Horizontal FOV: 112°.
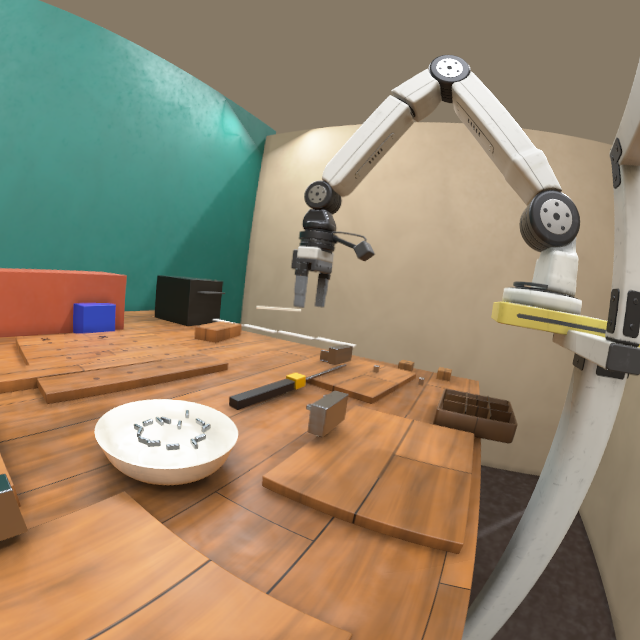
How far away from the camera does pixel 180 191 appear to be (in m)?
1.81

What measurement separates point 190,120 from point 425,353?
6.969 feet

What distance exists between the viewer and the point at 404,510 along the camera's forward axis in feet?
1.10

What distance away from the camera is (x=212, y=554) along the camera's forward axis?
0.25m

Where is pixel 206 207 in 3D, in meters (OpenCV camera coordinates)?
(-0.771, -0.764, 2.037)

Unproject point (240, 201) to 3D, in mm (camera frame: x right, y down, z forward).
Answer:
(-605, -902, 2324)

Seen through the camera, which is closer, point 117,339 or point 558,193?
point 558,193

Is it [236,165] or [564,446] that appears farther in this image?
[236,165]

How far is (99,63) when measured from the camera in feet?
3.43

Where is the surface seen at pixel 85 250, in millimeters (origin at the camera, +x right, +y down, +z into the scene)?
(-1190, -353, 1334)

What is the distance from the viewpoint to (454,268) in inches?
72.72

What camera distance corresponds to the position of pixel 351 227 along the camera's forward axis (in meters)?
2.13

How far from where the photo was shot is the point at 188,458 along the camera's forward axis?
0.41m

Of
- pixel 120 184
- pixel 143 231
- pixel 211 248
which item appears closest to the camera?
pixel 120 184

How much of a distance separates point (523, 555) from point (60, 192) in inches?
80.88

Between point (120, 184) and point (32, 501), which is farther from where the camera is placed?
point (120, 184)

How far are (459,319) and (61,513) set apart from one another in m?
1.98

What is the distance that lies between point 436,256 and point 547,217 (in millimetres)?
1571

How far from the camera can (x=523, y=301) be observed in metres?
0.41

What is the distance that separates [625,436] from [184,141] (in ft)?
9.62

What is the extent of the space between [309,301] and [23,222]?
1.84 metres

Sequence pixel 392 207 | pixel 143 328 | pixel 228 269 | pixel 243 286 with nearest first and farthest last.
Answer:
pixel 143 328, pixel 392 207, pixel 228 269, pixel 243 286

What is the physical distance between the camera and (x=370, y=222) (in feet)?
6.79
